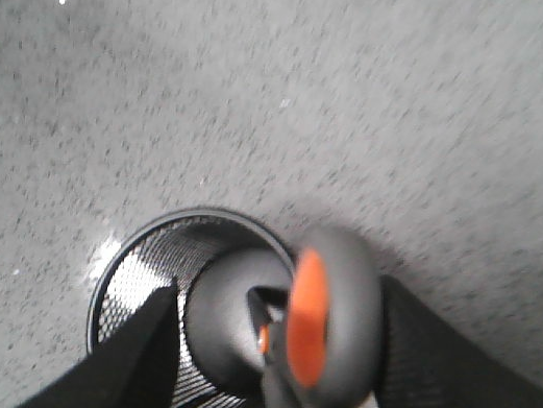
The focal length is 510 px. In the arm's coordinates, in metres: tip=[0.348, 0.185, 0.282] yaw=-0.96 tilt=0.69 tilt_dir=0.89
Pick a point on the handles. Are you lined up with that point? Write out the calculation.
Handles: at (340, 306)
Where the gripper would land if it went straight down: (282, 319)
Error right in the image ≈ 0.016 m
Error up in the image ≈ 0.002 m
Image right, in the arm's axes = (cos(yaw), sin(yaw)) = (cos(-0.96), sin(-0.96)) = (0.574, -0.819)
Image up, in the arm's axes = (-sin(yaw), cos(yaw)) = (0.819, 0.574)
Move = error right × image right + error up × image up = 0.016 × (0.574, -0.819) + 0.002 × (0.819, 0.574) = (0.011, -0.012) m
New position = tip + move = (0.348, 0.185) + (0.011, -0.012) = (0.359, 0.173) m
Distance to move = √(0.011² + (-0.012)²) = 0.016 m
Lined up (within 0.02 m)? 0.016 < 0.02, so yes
